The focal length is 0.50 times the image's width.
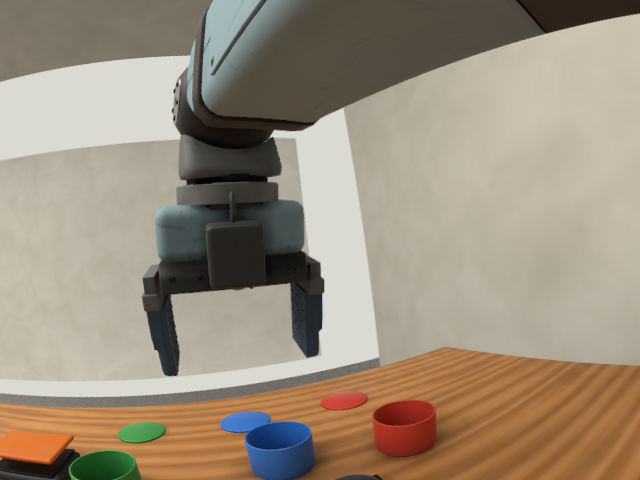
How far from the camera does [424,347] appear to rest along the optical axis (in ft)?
6.165

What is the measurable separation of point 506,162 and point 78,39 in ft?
9.975

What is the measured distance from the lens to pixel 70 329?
3.004 meters

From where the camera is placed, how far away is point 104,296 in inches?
127.71

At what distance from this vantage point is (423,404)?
41.0 cm

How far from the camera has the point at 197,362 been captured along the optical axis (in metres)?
3.509

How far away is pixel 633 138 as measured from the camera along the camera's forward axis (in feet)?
2.156

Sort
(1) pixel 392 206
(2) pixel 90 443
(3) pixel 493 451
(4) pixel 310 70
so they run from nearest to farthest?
(4) pixel 310 70, (3) pixel 493 451, (2) pixel 90 443, (1) pixel 392 206

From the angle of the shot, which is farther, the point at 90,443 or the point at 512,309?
the point at 512,309

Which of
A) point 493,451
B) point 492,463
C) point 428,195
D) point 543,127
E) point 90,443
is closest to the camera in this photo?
point 492,463

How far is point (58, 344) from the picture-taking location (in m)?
2.904

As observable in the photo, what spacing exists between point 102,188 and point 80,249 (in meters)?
0.830

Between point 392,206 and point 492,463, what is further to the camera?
point 392,206

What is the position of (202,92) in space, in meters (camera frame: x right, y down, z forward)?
(-0.052, -0.065, 0.125)

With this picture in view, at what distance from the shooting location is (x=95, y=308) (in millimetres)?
3176

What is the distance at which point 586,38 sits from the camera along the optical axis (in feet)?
2.360

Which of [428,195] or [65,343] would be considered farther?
[65,343]

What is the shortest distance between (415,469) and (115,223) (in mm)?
4134

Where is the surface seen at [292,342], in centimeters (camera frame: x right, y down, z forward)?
(-35.3, 131.5, 395.1)

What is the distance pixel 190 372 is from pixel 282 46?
4.084 metres

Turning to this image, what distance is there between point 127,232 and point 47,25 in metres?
2.606

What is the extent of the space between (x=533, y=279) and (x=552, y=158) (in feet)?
1.662

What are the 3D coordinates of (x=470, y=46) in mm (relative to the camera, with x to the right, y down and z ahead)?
(42, -54, 72)
